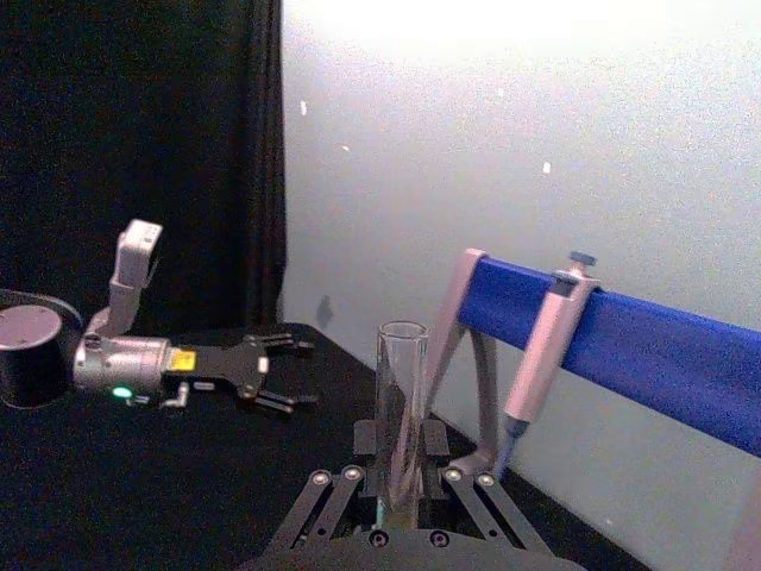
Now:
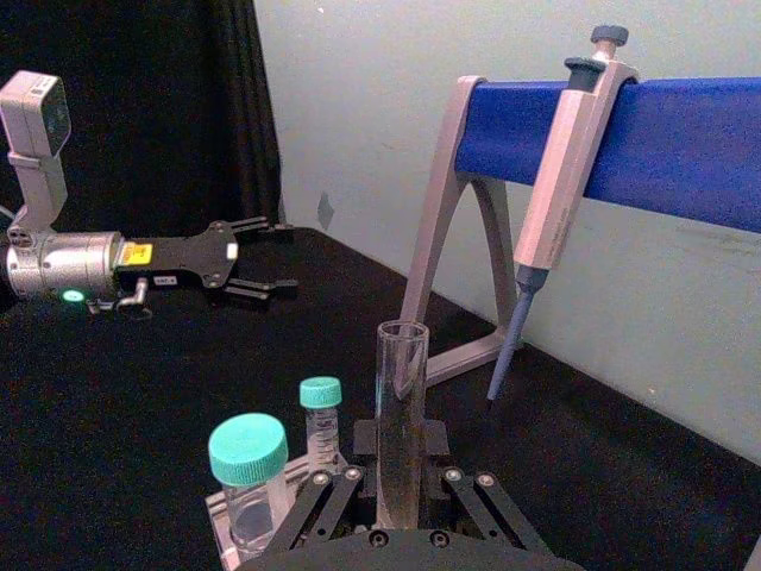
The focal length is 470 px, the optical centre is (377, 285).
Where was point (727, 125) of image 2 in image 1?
[660, 339]
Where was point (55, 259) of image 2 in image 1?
[116, 360]
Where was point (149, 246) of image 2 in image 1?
[192, 354]
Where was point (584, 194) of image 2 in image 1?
[561, 366]
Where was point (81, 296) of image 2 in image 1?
[129, 393]
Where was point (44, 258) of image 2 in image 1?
[107, 359]
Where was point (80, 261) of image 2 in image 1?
[136, 363]
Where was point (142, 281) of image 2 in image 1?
[184, 385]
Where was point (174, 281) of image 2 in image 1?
[211, 387]
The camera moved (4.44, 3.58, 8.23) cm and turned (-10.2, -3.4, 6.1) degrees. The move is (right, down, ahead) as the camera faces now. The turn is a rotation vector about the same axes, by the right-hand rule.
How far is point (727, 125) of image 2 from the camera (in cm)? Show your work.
In image 1: (660, 339)
Lens distortion: small
Without the rotation = (660, 339) rotated by (10.2, 3.4, -6.1) degrees = (700, 223)
Parallax in y = 223 - 125 = 98 px
Pixels from centre = 223 - 285 = -62 px
Depth = (focal length × move down - pixels from centre × move ahead) / parallax = (470 × 3.58 - (-62) × 8.23) / 98 = (1682.6 - (-510.26)) / 98 = 2192.86 / 98 = 22.4 cm
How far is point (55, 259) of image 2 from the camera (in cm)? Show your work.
In image 1: (116, 360)
Lens distortion: small
Without the rotation = (116, 360) rotated by (10.2, 3.4, -6.1) degrees = (160, 299)
Parallax in x = 160 - 55 = 105 px
Pixels from centre = 160 - 377 = -217 px
Depth = (focal length × move right - pixels from centre × move ahead) / parallax = (470 × 4.44 - (-217) × 8.23) / 105 = (2086.8 - (-1785.91)) / 105 = 3872.71 / 105 = 36.9 cm
